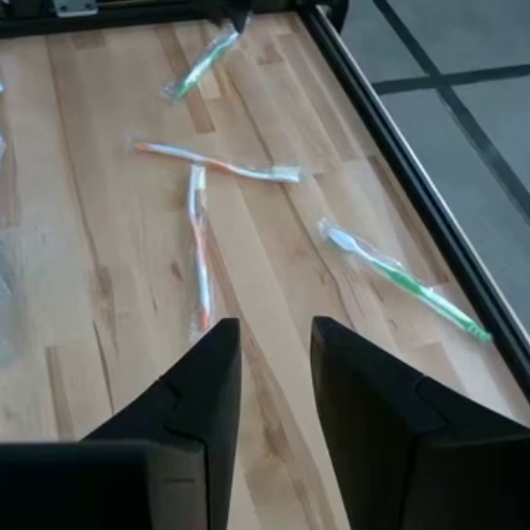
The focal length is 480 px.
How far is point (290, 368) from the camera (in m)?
0.427
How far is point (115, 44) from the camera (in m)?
0.606
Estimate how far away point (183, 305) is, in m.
0.444
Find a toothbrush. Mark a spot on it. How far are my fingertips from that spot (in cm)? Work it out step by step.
Where the fingertips would meet: pixel (284, 344), depth ≈ 10.9 cm
Toothbrush: pixel (390, 270), depth ≈ 47.6 cm
Ahead = object depth - fingertip depth = 47.6 - 10.9 = 36.7 cm
Right of the fingertips ≈ 14.1 cm
Down from the fingertips ≈ -1.1 cm
Total distance = sqrt(ahead^2 + right^2 + down^2) = sqrt(36.7^2 + 14.1^2 + (-1.1)^2) = 39.3 cm
